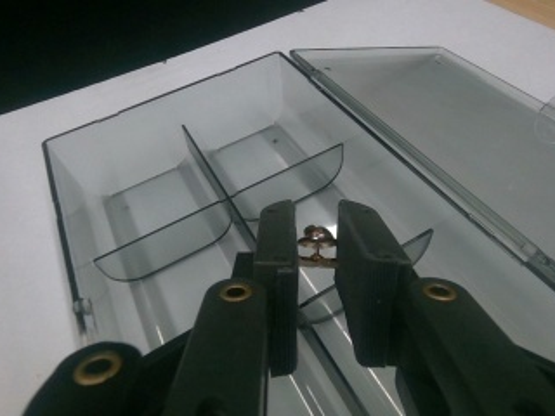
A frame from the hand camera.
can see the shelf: N
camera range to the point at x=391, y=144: 152 mm
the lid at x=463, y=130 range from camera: 210 mm
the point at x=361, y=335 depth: 79 mm
